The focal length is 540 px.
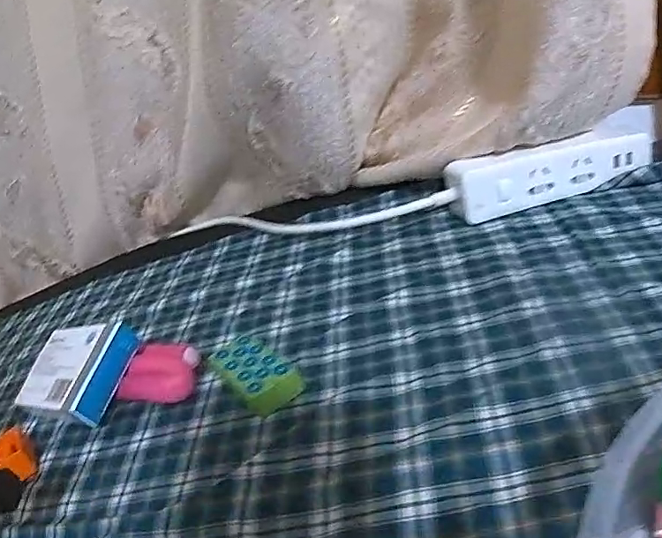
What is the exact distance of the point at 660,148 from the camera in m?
0.471

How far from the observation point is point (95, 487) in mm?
261

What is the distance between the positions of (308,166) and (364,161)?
0.164 feet

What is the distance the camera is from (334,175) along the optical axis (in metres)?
0.473

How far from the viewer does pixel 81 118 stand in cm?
48.5

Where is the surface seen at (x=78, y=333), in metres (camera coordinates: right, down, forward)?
(-0.172, 0.035, 0.341)

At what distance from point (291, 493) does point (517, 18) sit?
1.185 ft

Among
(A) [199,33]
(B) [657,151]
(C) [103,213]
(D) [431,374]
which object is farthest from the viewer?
(C) [103,213]

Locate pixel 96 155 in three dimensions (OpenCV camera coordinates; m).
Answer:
(-0.231, -0.123, 0.501)

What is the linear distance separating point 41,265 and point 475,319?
50.5cm

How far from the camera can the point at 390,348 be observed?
0.963 ft

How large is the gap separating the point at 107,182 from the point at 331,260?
0.261 metres

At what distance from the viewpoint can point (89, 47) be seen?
1.471 ft

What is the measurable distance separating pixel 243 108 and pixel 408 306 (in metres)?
0.223

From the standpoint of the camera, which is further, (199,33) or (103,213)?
(103,213)

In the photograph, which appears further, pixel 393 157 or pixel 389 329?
pixel 393 157

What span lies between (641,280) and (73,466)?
0.357 meters

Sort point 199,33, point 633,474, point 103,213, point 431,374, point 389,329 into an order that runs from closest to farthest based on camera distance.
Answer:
point 633,474
point 431,374
point 389,329
point 199,33
point 103,213

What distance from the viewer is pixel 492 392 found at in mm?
240

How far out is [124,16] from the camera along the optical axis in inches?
17.15

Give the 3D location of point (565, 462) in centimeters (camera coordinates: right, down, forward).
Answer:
(9.4, 7.5, 19.3)

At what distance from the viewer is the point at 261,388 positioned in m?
0.271

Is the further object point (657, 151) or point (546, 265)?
point (657, 151)
